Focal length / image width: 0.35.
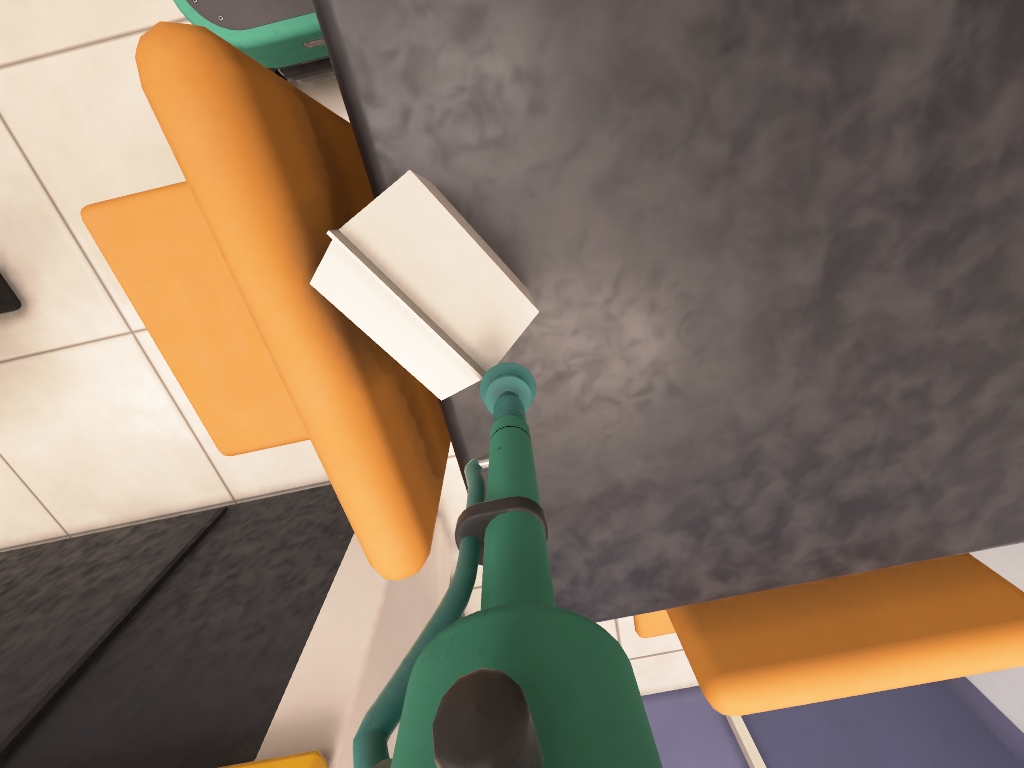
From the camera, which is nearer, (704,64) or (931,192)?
(704,64)

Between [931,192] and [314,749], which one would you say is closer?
[931,192]

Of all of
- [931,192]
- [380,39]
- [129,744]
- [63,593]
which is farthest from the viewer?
[63,593]

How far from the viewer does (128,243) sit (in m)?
0.58

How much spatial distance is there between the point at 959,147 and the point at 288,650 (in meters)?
1.17

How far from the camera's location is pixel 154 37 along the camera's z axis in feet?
0.70

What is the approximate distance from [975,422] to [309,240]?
684mm

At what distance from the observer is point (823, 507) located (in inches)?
18.63

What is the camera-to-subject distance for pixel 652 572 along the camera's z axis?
1.647 ft

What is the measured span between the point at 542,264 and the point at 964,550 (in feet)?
2.17

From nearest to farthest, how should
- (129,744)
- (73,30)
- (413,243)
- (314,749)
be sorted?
(413,243), (314,749), (129,744), (73,30)

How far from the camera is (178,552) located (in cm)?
114.5

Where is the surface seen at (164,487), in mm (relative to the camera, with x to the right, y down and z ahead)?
(-1142, 340, 1305)

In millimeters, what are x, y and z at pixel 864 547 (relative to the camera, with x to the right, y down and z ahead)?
(446, 207, 502)

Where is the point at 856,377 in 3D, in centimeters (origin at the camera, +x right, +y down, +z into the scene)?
(35.4, -0.7, 40.8)

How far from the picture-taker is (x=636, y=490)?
45.1 cm

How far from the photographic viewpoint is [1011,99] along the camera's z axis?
31.7cm

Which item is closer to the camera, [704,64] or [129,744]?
[704,64]

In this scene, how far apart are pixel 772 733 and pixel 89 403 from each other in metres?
2.69

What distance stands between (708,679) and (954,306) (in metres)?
0.49

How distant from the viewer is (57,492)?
1.29 metres

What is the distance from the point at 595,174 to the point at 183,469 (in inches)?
60.88

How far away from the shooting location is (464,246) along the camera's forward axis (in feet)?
0.82
